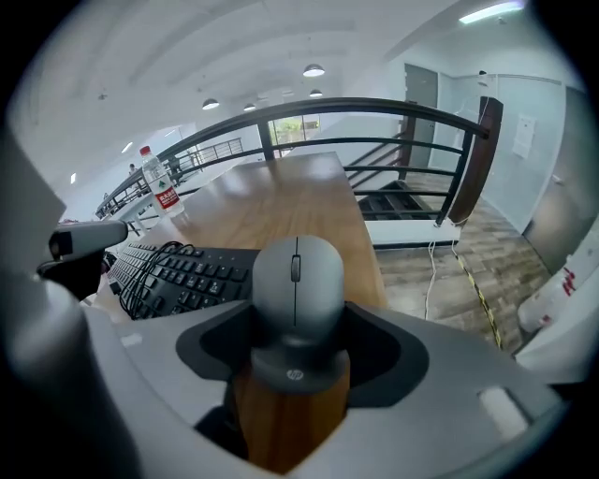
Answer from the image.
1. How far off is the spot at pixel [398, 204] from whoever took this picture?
1.711 meters
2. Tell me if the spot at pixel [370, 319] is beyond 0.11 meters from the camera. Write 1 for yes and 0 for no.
0
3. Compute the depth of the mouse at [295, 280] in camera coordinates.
0.095 meters
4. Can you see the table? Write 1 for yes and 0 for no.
1
